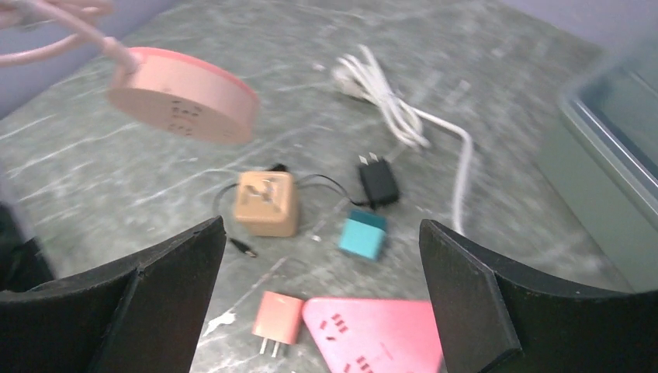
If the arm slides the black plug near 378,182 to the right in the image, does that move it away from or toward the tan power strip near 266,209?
away from
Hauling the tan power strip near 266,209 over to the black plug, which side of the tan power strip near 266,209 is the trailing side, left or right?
left
